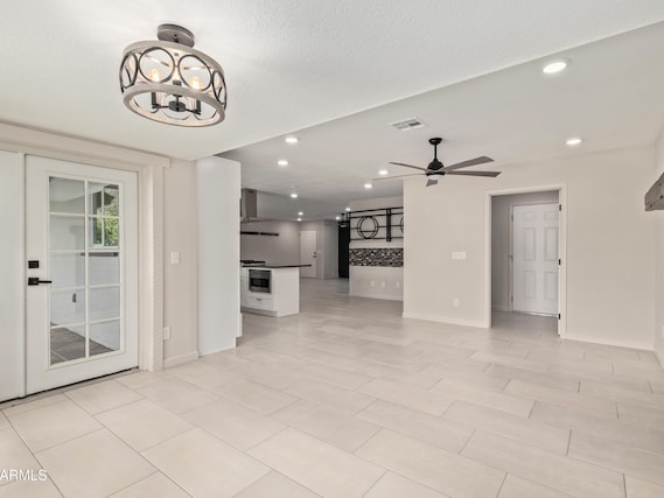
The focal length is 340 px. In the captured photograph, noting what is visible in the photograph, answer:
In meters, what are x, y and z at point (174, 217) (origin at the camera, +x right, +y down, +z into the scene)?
(-1.67, -0.34, 3.68)

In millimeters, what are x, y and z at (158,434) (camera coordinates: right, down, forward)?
(-1145, 1223, 2286)

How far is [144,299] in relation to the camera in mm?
3534

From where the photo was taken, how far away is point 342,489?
1.75 meters

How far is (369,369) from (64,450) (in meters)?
2.43

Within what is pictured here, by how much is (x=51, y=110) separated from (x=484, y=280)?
212 inches

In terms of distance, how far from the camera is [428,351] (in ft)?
13.3

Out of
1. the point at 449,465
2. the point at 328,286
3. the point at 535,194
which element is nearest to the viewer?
the point at 449,465

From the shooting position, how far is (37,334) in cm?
291

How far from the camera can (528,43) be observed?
1584mm

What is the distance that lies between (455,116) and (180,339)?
358cm

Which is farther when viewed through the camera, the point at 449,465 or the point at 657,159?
the point at 657,159

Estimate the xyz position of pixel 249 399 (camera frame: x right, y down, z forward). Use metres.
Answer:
(-0.67, 1.22, 2.81)

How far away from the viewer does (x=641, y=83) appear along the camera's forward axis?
2.48 metres

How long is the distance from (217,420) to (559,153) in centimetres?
488

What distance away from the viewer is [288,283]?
6526 mm

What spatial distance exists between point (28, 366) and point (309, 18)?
339 centimetres

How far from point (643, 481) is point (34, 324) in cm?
429

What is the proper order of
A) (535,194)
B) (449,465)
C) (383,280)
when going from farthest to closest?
(383,280) > (535,194) > (449,465)

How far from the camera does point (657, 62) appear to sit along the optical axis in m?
2.19

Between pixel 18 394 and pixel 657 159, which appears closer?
pixel 18 394

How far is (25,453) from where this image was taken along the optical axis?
2.09 m

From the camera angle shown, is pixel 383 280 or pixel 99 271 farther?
pixel 383 280
